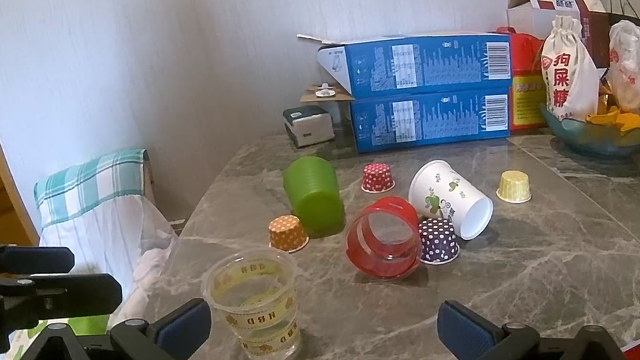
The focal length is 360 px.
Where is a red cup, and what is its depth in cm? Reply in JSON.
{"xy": [383, 236], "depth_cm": 41.0}
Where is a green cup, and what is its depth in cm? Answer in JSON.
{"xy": [311, 188], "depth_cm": 42.7}
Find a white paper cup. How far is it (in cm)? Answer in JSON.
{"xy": [439, 193], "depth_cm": 37.2}
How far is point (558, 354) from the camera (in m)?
0.073
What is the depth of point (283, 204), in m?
0.533
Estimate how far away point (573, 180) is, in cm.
43.9
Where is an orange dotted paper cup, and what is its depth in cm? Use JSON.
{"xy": [287, 234], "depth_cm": 41.1}
